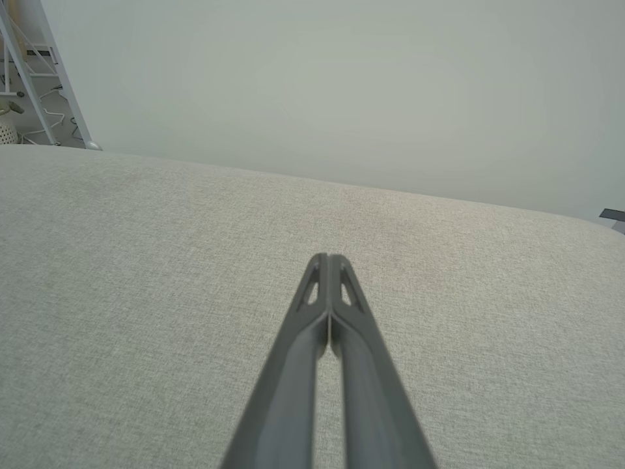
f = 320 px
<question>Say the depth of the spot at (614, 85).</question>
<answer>approximately 45.2 centimeters</answer>
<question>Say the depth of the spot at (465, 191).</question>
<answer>approximately 61.8 centimeters</answer>
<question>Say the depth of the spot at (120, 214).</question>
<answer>approximately 35.0 centimeters</answer>
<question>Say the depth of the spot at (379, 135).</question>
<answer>approximately 59.5 centimeters</answer>
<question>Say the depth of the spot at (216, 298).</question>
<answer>approximately 26.7 centimeters</answer>
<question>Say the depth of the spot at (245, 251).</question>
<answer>approximately 31.3 centimeters</answer>
